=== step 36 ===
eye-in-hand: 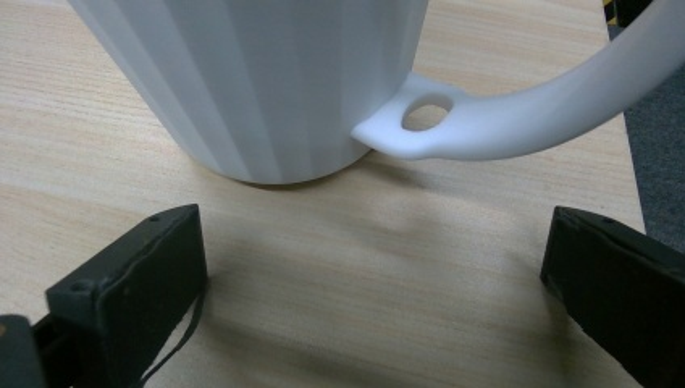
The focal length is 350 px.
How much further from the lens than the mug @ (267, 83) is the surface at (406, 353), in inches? 0.9 in
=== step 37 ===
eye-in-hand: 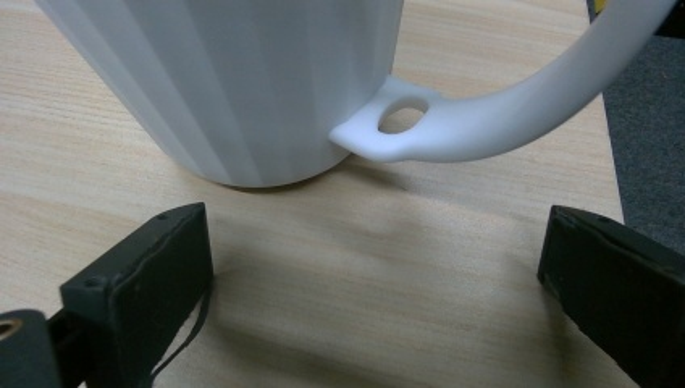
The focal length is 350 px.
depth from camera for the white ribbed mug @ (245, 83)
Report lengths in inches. 2.7 in
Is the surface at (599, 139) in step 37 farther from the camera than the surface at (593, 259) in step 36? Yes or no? Yes
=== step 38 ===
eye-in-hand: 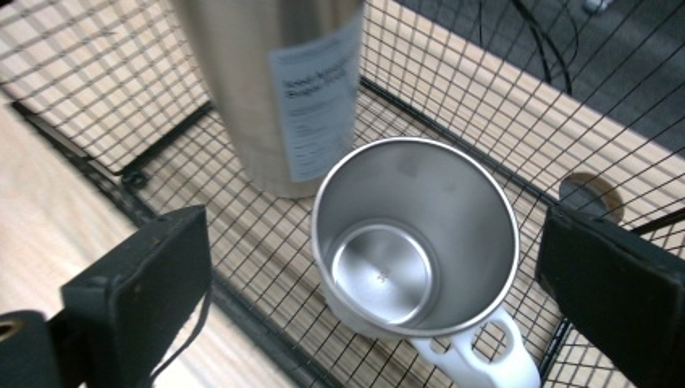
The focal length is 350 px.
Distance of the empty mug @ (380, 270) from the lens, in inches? 8.7 in
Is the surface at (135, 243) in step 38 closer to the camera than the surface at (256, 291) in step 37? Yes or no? Yes
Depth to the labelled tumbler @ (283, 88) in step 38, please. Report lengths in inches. 6.1 in
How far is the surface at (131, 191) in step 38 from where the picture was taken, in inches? 10.5 in
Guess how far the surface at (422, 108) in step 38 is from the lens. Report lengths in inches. 12.1 in
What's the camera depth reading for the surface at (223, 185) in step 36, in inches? 4.4 in
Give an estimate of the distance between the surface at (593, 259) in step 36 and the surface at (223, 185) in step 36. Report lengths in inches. 3.9 in
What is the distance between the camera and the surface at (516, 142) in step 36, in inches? 2.6 in
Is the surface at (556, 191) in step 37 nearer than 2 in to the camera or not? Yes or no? No
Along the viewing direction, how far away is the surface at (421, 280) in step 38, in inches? 8.5 in
